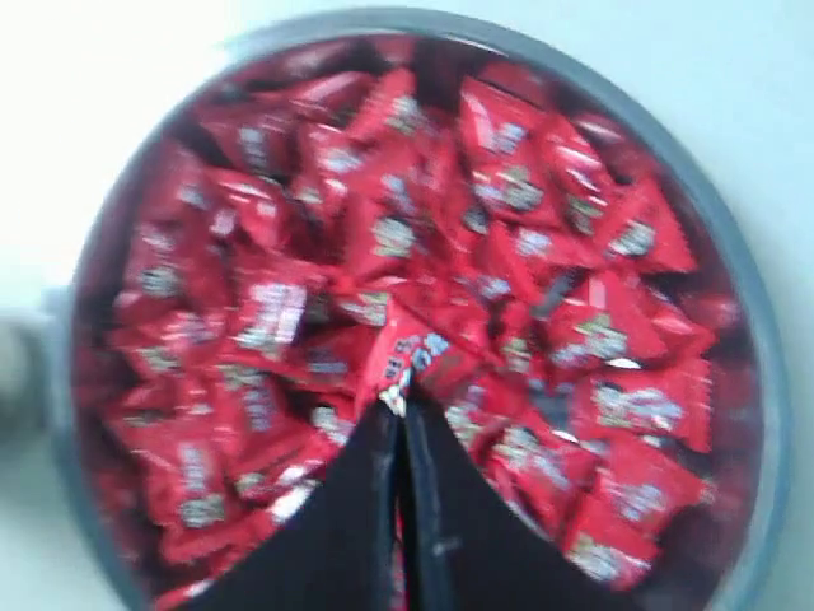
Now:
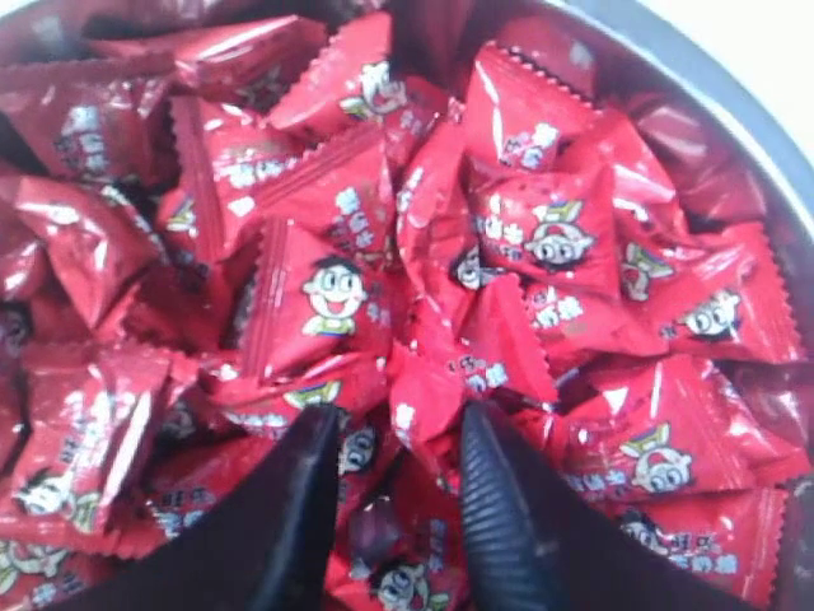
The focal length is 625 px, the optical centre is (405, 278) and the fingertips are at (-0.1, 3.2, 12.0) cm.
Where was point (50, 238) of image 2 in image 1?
[238, 204]
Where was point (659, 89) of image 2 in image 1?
[580, 98]
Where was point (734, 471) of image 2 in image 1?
[658, 344]
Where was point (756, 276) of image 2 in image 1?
[656, 213]
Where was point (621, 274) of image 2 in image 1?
[568, 215]
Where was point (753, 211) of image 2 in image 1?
[652, 172]
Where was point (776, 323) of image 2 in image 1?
[675, 245]
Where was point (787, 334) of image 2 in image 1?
[683, 251]
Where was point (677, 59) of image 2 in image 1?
[586, 79]
